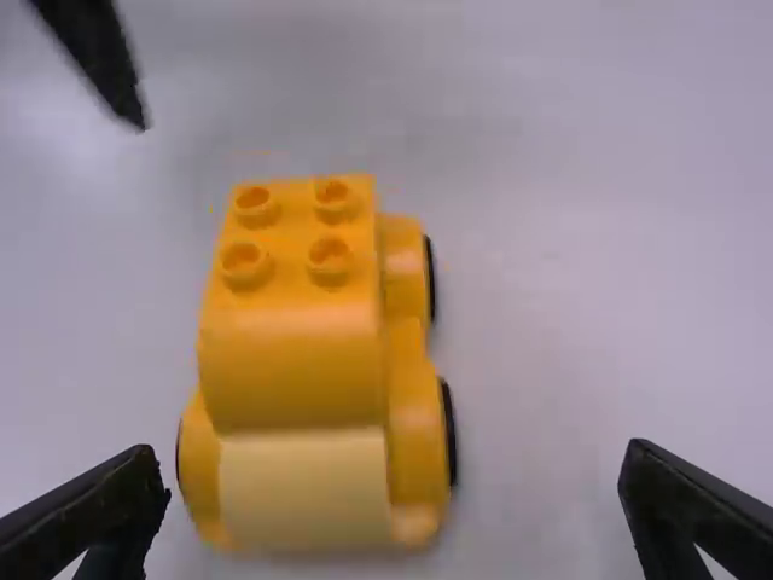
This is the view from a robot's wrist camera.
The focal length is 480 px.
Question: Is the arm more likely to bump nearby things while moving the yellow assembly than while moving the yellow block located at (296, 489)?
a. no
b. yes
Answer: b

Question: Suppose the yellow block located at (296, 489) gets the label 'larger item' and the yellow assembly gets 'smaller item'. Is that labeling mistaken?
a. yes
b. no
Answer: a

